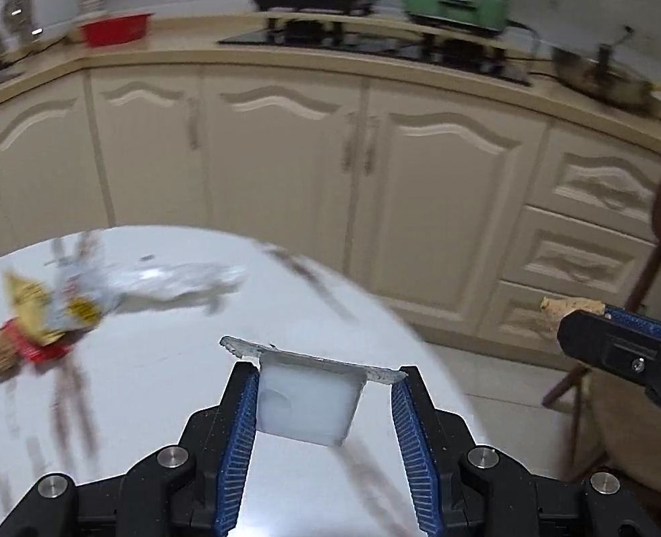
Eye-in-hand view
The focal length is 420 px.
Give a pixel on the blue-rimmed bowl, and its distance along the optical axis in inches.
I'd need a view that shows the blue-rimmed bowl, and this one doesn't.
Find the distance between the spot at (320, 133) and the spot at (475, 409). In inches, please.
33.7 in
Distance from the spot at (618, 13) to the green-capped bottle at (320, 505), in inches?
I'd need a view that shows the green-capped bottle, and this one doesn't.
